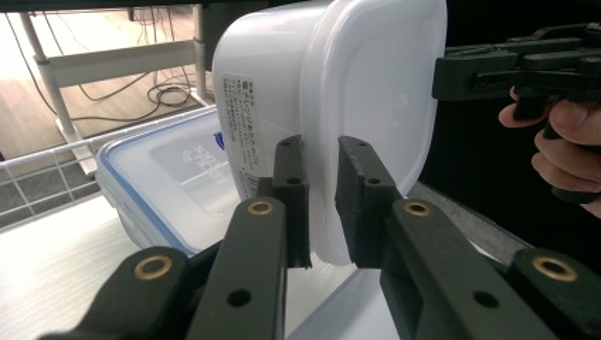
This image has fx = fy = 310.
Say which is more distant from the camera: the spot at pixel (x=111, y=29) or the spot at pixel (x=253, y=75).
Answer:
The spot at pixel (x=111, y=29)
Need the farther of the spot at pixel (x=46, y=305) and the spot at pixel (x=284, y=225) from the camera.
Answer:
The spot at pixel (x=46, y=305)
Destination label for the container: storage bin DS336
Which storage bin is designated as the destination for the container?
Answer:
The container is to be placed in storage bin DS336.
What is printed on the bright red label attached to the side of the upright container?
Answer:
The label is not red; it is whitish with dark printed text.
Measure the straight-line distance from the spot at pixel (x=111, y=29) to the blue-rimmed lid at (x=162, y=176). Report lengths in cm. No need to be exact. Spell it out.
Answer:
Two hundred seventy-three centimetres
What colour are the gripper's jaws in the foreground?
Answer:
Black
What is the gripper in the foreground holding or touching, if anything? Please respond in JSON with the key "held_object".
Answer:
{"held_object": "white translucent plastic container"}
Check whether the blue-rimmed lid at (x=162, y=176) lies at a greater depth than the spot at pixel (x=187, y=95). True or false?
Answer:
False
